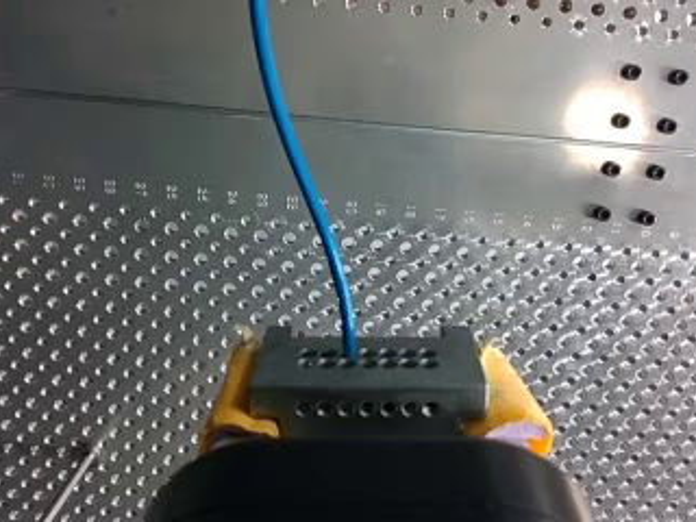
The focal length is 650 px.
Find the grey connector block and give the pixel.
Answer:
(368, 368)

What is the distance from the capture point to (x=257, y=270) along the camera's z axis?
1.485ft

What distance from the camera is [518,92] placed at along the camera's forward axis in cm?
41.8

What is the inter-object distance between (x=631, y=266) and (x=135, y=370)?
35.8cm

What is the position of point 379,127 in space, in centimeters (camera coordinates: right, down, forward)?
(2.0, -8.6, 42.5)

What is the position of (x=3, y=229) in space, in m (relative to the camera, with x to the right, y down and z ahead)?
(-0.231, -0.021, 0.445)

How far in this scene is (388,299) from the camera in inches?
18.02

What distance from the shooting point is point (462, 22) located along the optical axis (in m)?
0.407

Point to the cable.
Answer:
(314, 205)

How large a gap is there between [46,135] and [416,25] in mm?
245

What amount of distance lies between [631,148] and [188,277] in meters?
0.309

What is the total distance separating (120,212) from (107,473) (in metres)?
0.205

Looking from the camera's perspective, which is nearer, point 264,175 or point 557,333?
point 264,175

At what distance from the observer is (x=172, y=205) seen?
1.445 feet

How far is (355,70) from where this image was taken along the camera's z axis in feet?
1.362

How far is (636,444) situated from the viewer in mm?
489

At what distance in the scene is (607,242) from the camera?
445mm

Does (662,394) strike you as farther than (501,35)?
Yes

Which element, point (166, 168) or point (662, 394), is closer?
point (166, 168)
